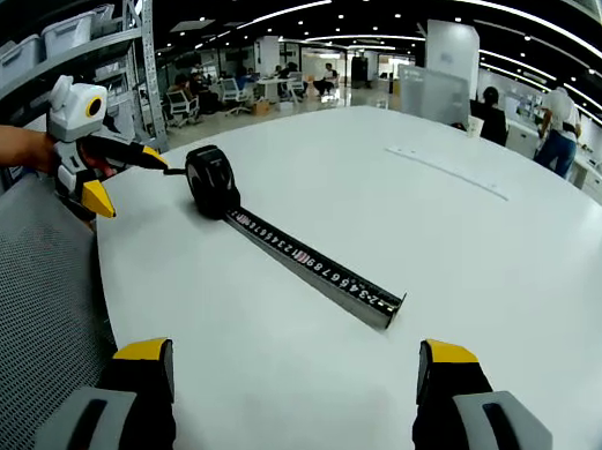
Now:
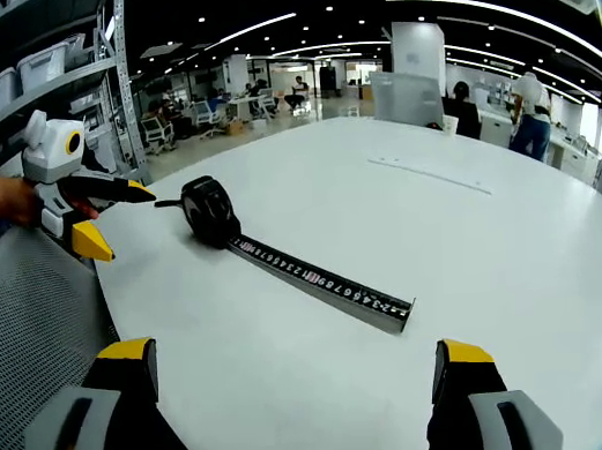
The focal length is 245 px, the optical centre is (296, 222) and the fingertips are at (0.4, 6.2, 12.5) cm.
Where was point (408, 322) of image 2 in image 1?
[395, 319]
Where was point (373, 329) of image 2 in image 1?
[357, 321]
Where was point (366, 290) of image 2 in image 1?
[356, 278]
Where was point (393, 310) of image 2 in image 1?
[380, 304]
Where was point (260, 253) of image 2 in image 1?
[254, 227]
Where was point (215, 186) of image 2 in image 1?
[218, 155]
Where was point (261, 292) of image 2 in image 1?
[249, 266]
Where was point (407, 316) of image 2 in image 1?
[394, 313]
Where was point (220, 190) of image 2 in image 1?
[222, 160]
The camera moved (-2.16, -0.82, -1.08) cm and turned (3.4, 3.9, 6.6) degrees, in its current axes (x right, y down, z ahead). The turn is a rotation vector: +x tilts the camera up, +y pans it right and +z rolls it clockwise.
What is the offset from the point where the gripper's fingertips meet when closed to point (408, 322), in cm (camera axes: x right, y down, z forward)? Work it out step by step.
Same point in image 1: (395, 319)
Lens distortion: too large to triangulate
Depth ≈ 19.4 cm
Right of the camera ≈ 10.3 cm
Down from the camera ≈ 9.1 cm
Offset = (right, down, depth) - fingertips = (10.3, 9.1, 19.4) - (0.4, 6.2, 12.5) = (9.9, 2.9, 6.9) cm
Is that point where the fingertips would close? no
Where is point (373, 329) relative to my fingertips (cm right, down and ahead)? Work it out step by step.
Same point in image 1: (357, 321)
Lens distortion: too large to triangulate
Depth ≈ 19.4 cm
Right of the camera ≈ 6.8 cm
Down from the camera ≈ 9.4 cm
Offset = (right, down, depth) - fingertips = (6.8, 9.4, 19.4) - (0.4, 6.2, 12.5) = (6.4, 3.2, 6.9) cm
Is that point where the fingertips would close? no
